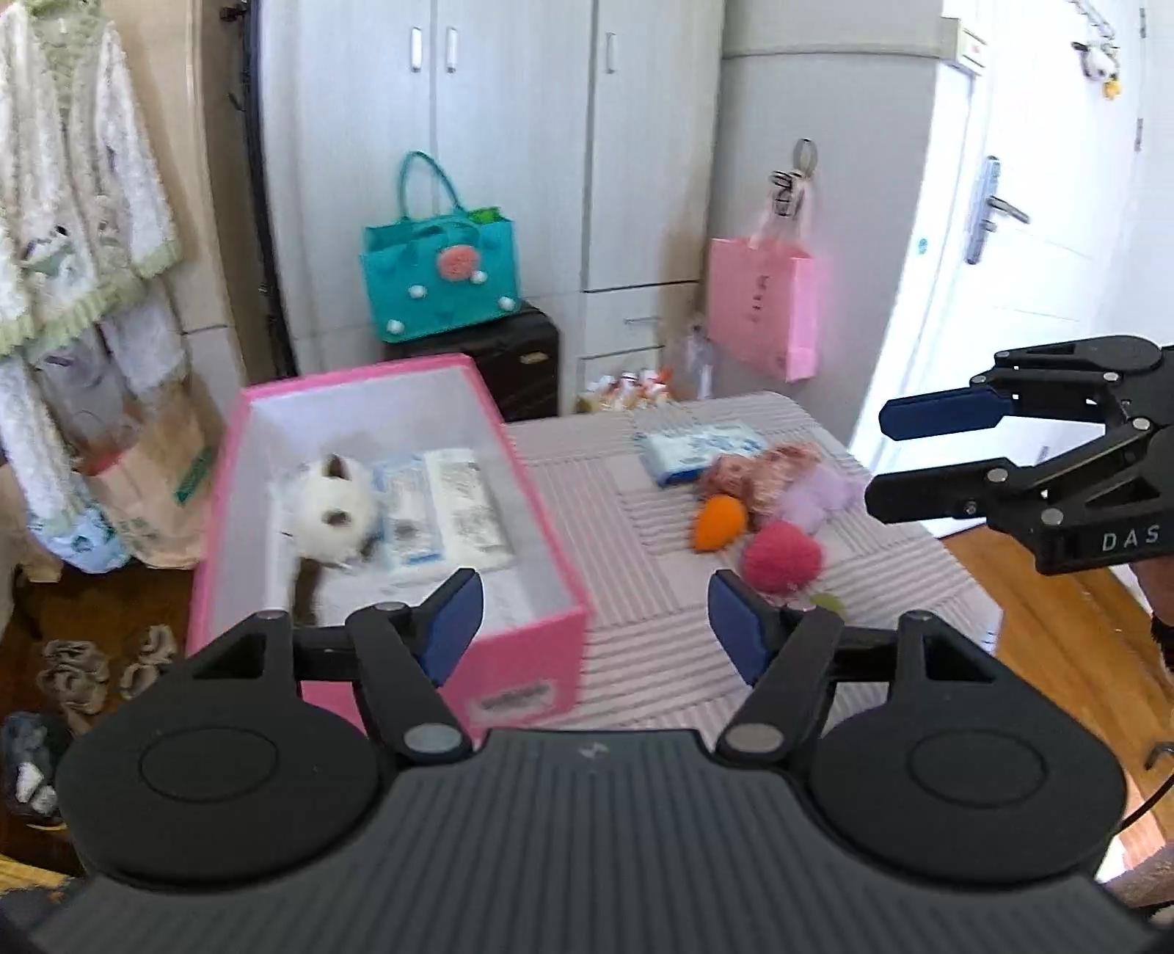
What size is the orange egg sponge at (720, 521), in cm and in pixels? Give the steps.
Real size ≈ 4.5 cm
Edge pixels: (720, 494), (720, 549)
Size in the image = 549 - 494 = 55 px
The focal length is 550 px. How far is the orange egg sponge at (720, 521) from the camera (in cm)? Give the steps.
Depth = focal length · real size / size in the image = 550 · 4.5 / 55 = 45.0 cm
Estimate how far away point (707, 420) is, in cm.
61.2
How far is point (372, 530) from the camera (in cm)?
39.5
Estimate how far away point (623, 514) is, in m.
0.475
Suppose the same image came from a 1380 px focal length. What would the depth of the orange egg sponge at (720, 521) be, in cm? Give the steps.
Depth = focal length · real size / size in the image = 1380 · 4.5 / 55 = 112.9 cm
